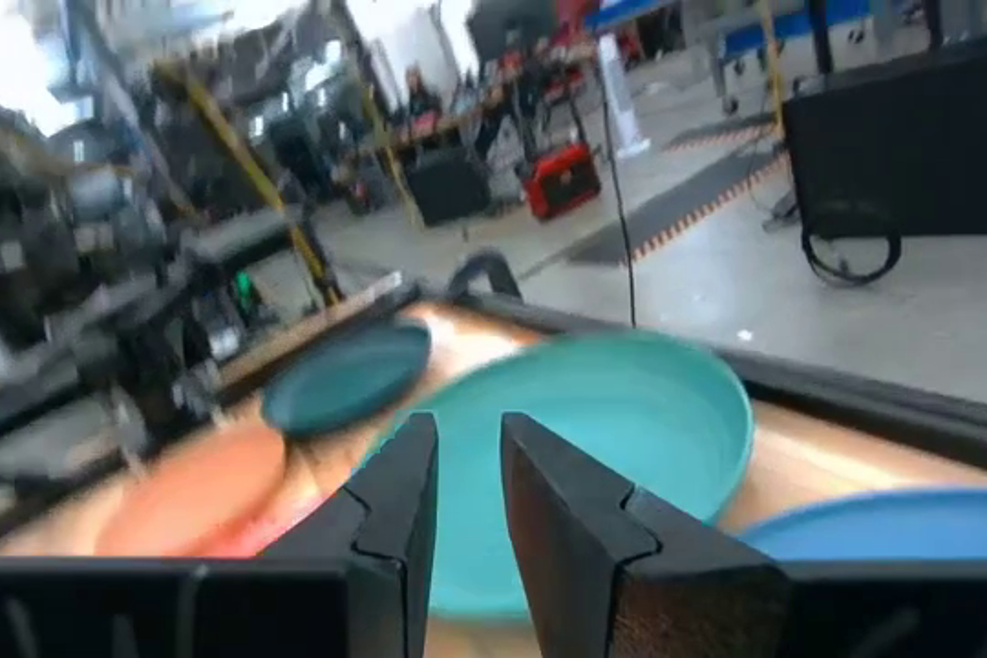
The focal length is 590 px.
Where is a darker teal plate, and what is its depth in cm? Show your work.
Location: (353, 375)
Opposite edges: (263, 416), (430, 346)
Apparent size = sqrt((430 - 263)^2 + (416 - 346)^2) = 181 px
True size ≈ 18.8 cm
Distance from the camera = focal length * true size / apparent size = 590 * 18.8 / 181 = 61.3 cm
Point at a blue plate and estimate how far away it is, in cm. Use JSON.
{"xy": [912, 523], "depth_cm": 24.1}
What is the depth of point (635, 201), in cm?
351.7
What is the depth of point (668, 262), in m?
2.66
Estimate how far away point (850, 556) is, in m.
0.24
